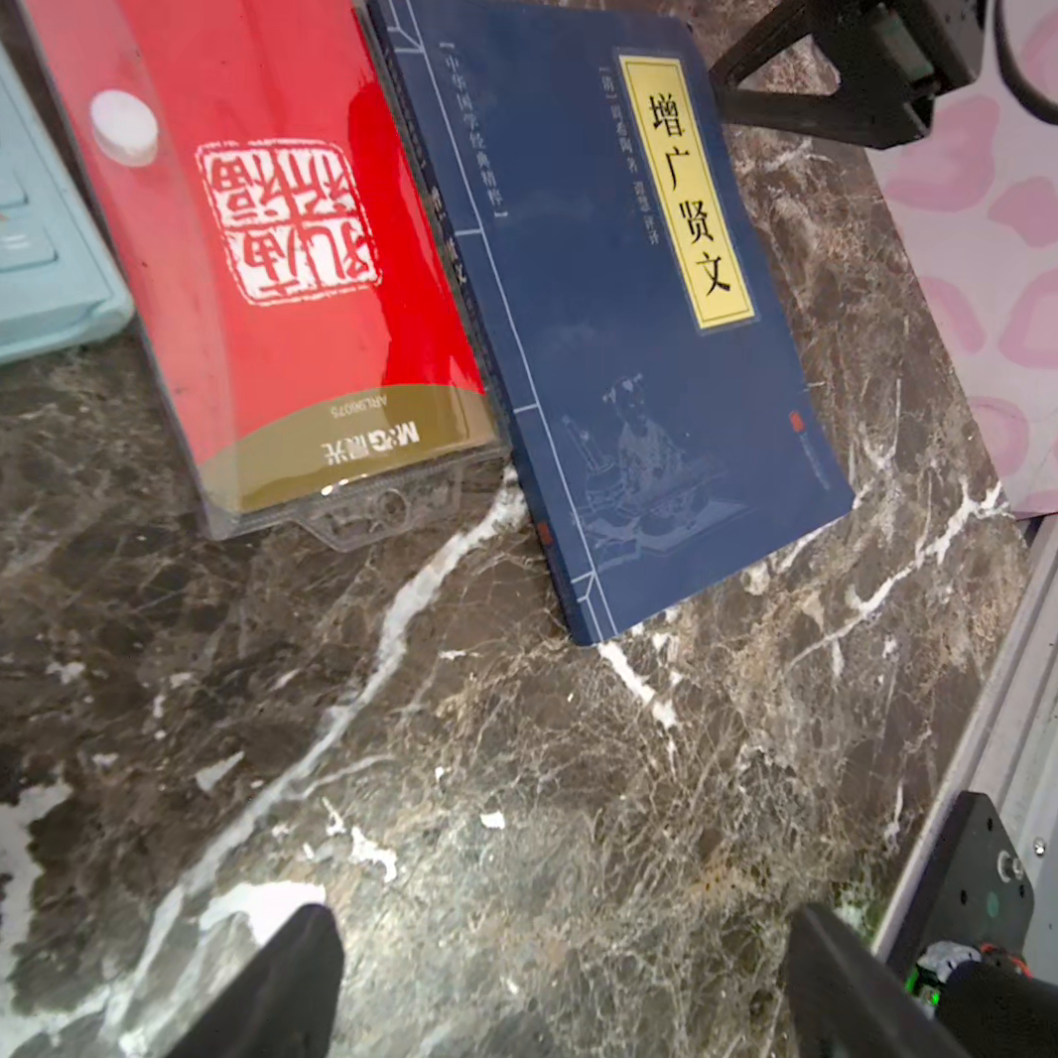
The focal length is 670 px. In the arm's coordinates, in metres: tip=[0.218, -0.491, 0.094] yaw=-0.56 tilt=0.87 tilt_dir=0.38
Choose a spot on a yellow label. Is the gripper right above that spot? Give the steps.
Yellow label: pixel (652, 74)
Going straight down, the gripper lands at: (352, 849)
Offset right in the image ≈ 0.088 m
Offset up in the image ≈ 0.239 m
Image right, in the arm's axes = (cos(yaw), sin(yaw)) = (cos(-0.56), sin(-0.56)) = (0.847, -0.531)
Image up, in the arm's axes = (-sin(yaw), cos(yaw)) = (0.531, 0.847)
Move = offset right · image right + offset up · image up = 0.088 · (0.847, -0.531) + 0.239 · (0.531, 0.847) = (0.201, 0.156) m
Target = tip + move = (0.218, -0.491) + (0.201, 0.156) = (0.419, -0.335) m
Distance to move = √(0.201² + 0.156²) = 0.254 m
Lined up (within 0.02 m)? 0.254 ≥ 0.02, so no
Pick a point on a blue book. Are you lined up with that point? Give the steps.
Blue book: pixel (678, 471)
Going straight down, the gripper lands at: (352, 849)
Offset right in the image ≈ 0.101 m
Offset up in the image ≈ 0.104 m
Image right, in the arm's axes = (cos(yaw), sin(yaw)) = (cos(-0.56), sin(-0.56)) = (0.847, -0.531)
Image up, in the arm's axes = (-sin(yaw), cos(yaw)) = (0.531, 0.847)
Move = offset right · image right + offset up · image up = 0.101 · (0.847, -0.531) + 0.104 · (0.531, 0.847) = (0.141, 0.034) m
Target = tip + move = (0.218, -0.491) + (0.141, 0.034) = (0.359, -0.457) m
Distance to move = √(0.141² + 0.034²) = 0.145 m
Lined up (within 0.02 m)? 0.145 ≥ 0.02, so no
